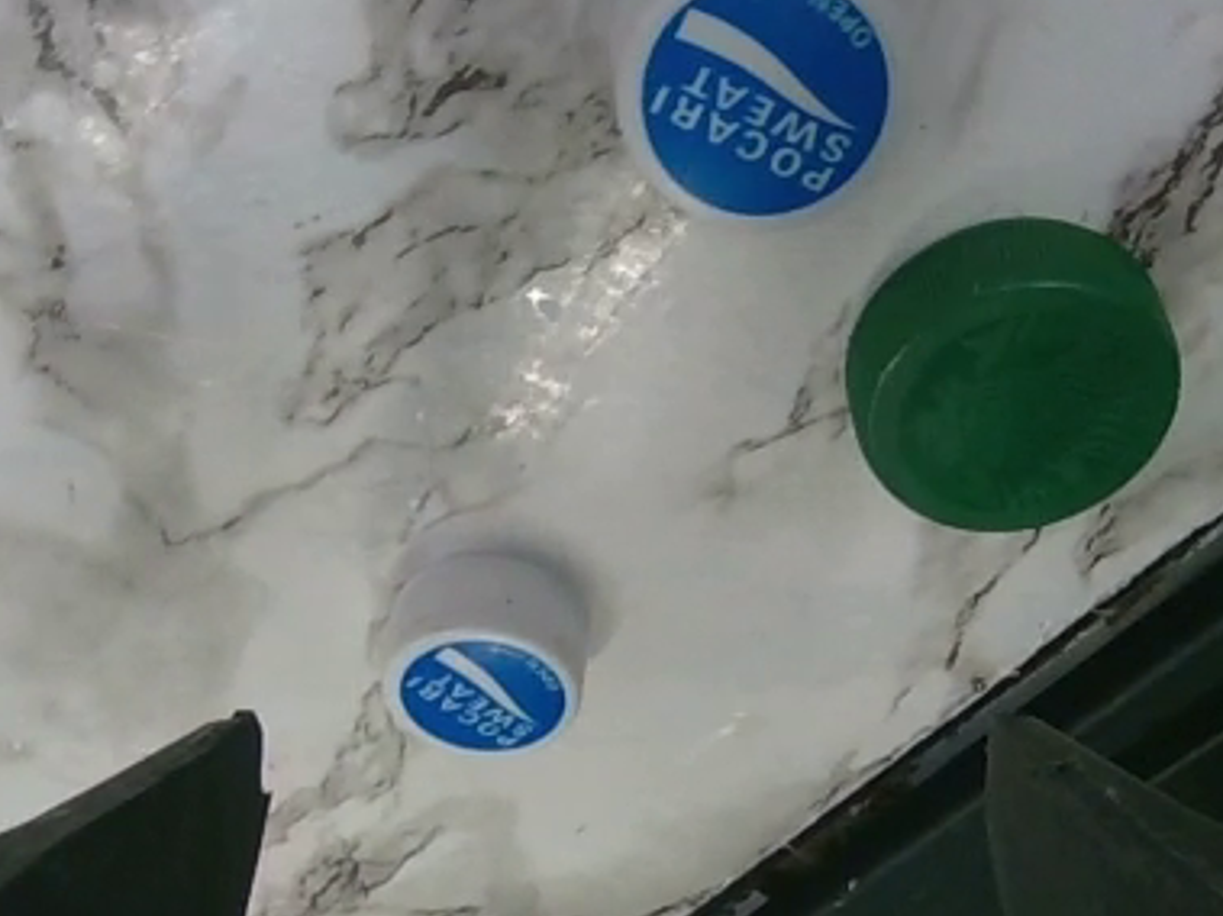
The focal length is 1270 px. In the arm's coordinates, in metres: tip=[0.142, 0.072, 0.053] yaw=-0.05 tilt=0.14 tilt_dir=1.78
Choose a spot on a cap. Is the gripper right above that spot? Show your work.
Cap: pixel (1018, 353)
Where the gripper would land: (641, 517)
Error right in the picture ≈ 0.046 m
Error up in the picture ≈ 0.034 m
Picture right, in the arm's axes = (cos(yaw), sin(yaw)) = (cos(-0.05), sin(-0.05)) = (0.999, -0.050)
Picture up, in the arm's axes = (-sin(yaw), cos(yaw)) = (0.050, 0.999)
Move = error right × picture right + error up × picture up = 0.046 × (0.999, -0.050) + 0.034 × (0.050, 0.999) = (0.048, 0.032) m
Target = tip + move = (0.142, 0.072) + (0.048, 0.032) = (0.190, 0.104) m
Distance to move = √(0.048² + 0.032²) = 0.058 m
Lined up (within 0.02 m)? 0.058 ≥ 0.02, so no
